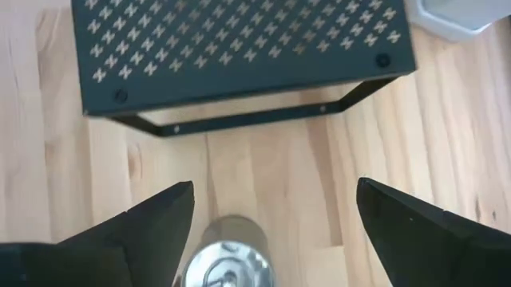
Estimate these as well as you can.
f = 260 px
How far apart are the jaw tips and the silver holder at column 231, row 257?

About 11.8 centimetres.

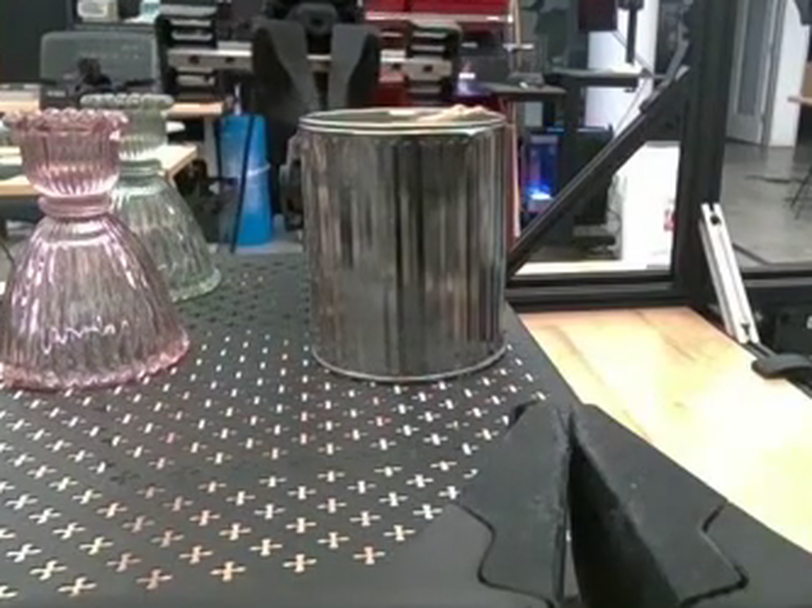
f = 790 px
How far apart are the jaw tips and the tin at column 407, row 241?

About 16.5 centimetres.

